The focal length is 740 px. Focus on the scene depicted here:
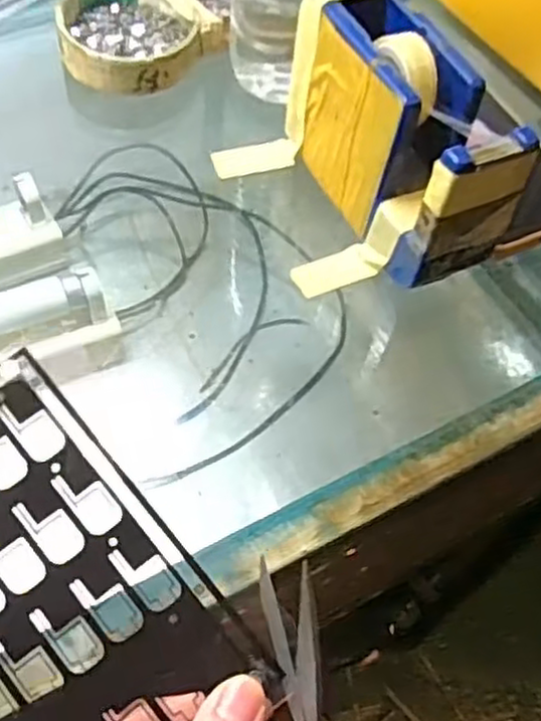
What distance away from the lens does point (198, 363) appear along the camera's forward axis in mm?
554

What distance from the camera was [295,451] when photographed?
0.523 metres

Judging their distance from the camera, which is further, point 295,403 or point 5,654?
point 295,403

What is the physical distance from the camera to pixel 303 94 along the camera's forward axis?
1.348 ft

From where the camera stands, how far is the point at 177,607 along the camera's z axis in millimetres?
247

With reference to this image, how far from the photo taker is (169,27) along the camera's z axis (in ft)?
1.608

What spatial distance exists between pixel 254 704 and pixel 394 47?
28.6 centimetres

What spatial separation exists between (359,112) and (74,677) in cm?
28.1

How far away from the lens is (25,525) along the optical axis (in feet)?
0.831

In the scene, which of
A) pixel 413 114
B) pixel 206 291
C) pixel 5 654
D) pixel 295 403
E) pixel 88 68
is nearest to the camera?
pixel 5 654

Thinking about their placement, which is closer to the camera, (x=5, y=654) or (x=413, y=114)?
(x=5, y=654)

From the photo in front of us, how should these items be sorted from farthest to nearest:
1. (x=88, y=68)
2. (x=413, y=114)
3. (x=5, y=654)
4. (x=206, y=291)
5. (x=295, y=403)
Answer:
1. (x=206, y=291)
2. (x=295, y=403)
3. (x=88, y=68)
4. (x=413, y=114)
5. (x=5, y=654)

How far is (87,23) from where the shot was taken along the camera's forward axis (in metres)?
0.483

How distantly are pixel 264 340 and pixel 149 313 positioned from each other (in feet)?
0.301

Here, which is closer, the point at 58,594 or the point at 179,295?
the point at 58,594

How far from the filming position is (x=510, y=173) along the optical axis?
0.336 m

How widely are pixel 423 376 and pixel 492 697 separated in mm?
686

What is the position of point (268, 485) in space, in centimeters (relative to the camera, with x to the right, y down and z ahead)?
(-0.1, 8.6, 49.8)

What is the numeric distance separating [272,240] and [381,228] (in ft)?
0.841

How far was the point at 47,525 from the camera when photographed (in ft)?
0.836

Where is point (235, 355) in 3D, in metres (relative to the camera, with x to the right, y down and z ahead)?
(-0.026, -0.002, 0.566)

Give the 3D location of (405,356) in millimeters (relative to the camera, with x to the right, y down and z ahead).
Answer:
(102, 0, 570)

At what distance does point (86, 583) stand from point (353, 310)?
39.1 centimetres
